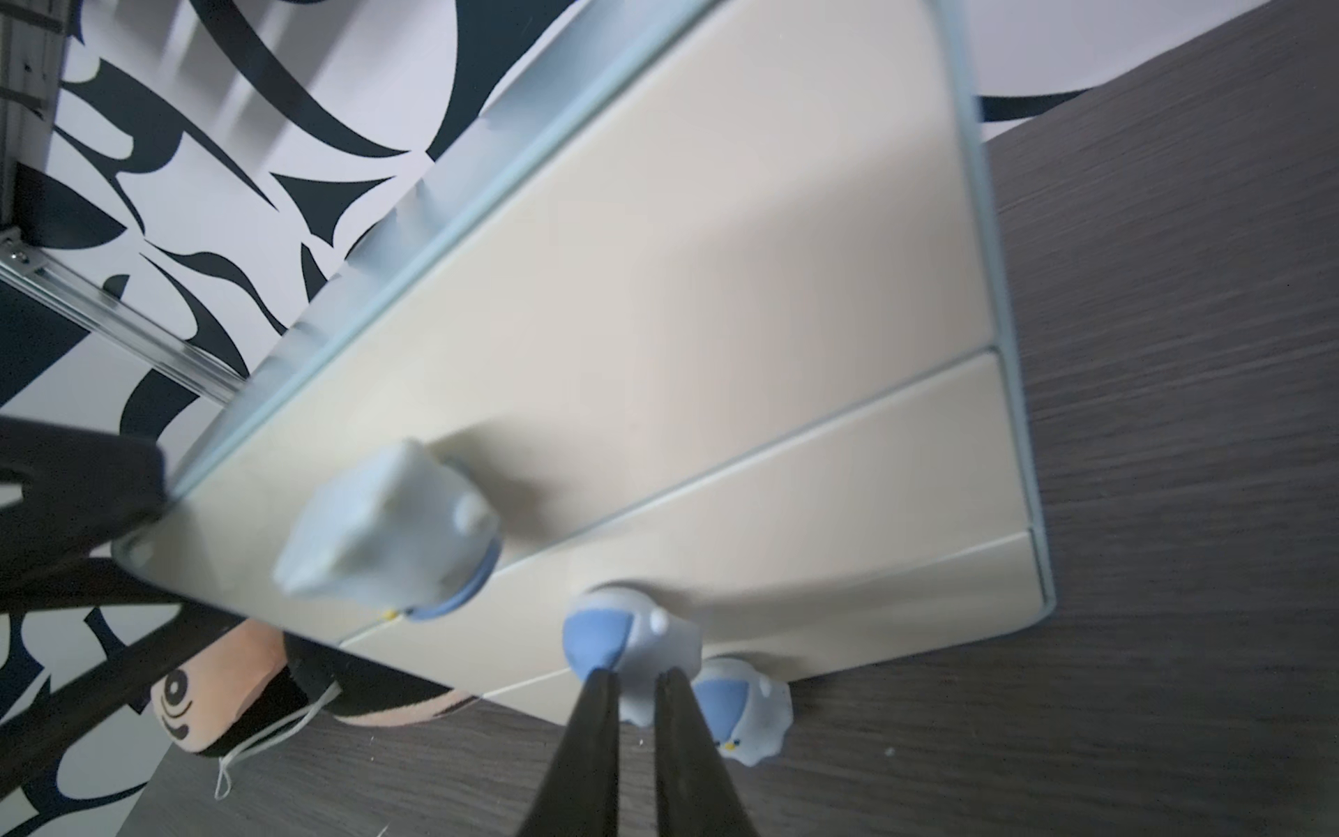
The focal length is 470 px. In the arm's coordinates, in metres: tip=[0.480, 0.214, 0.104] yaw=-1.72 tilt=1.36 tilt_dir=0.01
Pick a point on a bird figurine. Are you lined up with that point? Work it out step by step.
Bird figurine: pixel (741, 699)
Where the gripper would land if lowered vertically: (649, 689)
Gap right in the picture ≈ 0.001 m
Gap up in the picture ≈ 0.009 m, ignoring height (the point only appears below the landing spot because of the viewpoint)
Picture right, in the arm's axes = (cos(yaw), sin(yaw)) = (cos(-1.72), sin(-1.72)) = (-0.149, -0.989)
Picture up, in the arm's axes = (-sin(yaw), cos(yaw)) = (0.989, -0.149)
Move = gap right · picture right + gap up · picture up = 0.001 · (-0.149, -0.989) + 0.009 · (0.989, -0.149) = (0.009, -0.002) m
Target = tip + move = (0.480, 0.214) + (0.009, -0.002) = (0.489, 0.212) m
Distance to move = √(0.009² + (-0.002)²) = 0.009 m
Lined up (within 0.02 m)? 0.009 < 0.02, so yes
